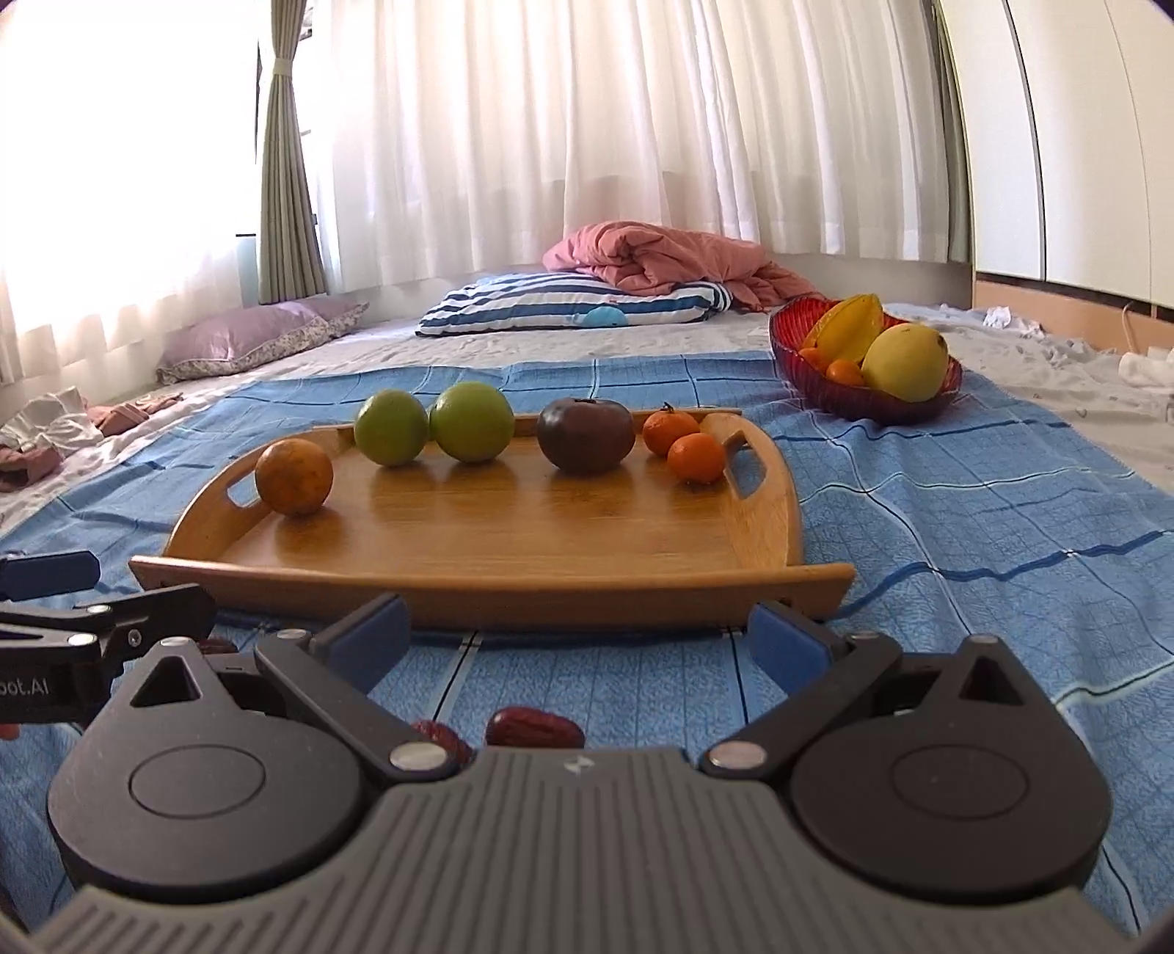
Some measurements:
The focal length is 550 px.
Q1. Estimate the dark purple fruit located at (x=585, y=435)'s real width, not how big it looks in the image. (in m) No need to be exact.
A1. 0.06 metres

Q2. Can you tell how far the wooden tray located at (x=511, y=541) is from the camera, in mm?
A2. 290 millimetres

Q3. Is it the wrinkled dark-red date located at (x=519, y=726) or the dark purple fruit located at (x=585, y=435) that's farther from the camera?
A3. The dark purple fruit

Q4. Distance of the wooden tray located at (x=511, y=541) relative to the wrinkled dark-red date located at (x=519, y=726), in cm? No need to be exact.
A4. 14 centimetres

